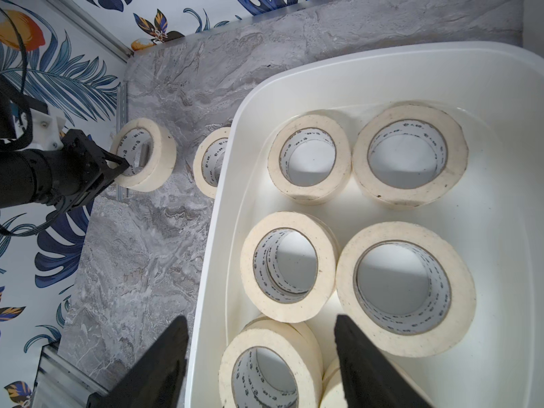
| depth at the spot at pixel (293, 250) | 348 millimetres |
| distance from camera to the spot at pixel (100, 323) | 453 millimetres |
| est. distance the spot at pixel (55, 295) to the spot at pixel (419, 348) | 747 millimetres |
